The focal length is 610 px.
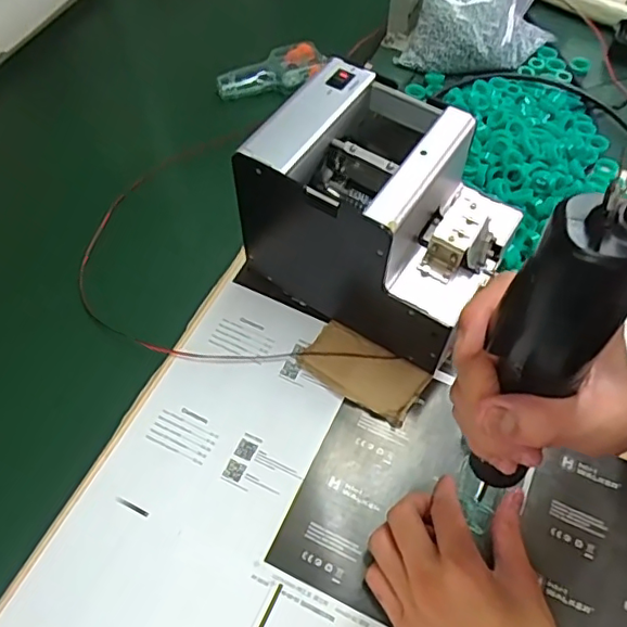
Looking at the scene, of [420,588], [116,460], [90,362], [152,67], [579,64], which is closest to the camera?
[420,588]

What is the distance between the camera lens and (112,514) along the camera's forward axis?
42.9 cm

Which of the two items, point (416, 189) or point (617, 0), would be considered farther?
point (617, 0)

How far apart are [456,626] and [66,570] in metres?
0.253

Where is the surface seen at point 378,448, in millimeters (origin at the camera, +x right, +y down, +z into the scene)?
(49, 102, 461)

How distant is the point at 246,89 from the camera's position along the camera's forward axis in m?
0.674

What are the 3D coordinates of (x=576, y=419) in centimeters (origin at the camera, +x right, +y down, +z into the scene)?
(11.3, 4.5, 26.4)

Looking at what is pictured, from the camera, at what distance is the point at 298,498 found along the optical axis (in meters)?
0.440

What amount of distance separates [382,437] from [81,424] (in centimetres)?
24.3

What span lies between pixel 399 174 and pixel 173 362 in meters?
0.231

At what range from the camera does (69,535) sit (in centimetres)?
42.0

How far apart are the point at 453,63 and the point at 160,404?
18.69 inches

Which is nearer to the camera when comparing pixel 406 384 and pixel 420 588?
pixel 420 588

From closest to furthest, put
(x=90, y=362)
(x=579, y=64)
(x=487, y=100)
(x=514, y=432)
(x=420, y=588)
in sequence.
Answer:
1. (x=514, y=432)
2. (x=420, y=588)
3. (x=90, y=362)
4. (x=487, y=100)
5. (x=579, y=64)

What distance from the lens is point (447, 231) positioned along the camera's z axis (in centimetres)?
43.0

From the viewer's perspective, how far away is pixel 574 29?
721 mm

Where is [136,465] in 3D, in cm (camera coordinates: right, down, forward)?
(-12.9, 11.1, 44.6)

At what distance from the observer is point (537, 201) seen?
56.2 centimetres

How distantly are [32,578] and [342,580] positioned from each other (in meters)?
0.205

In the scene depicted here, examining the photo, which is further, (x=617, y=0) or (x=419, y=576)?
(x=617, y=0)

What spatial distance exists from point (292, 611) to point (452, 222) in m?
0.284

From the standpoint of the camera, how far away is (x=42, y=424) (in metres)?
0.491

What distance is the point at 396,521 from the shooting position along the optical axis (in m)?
0.399
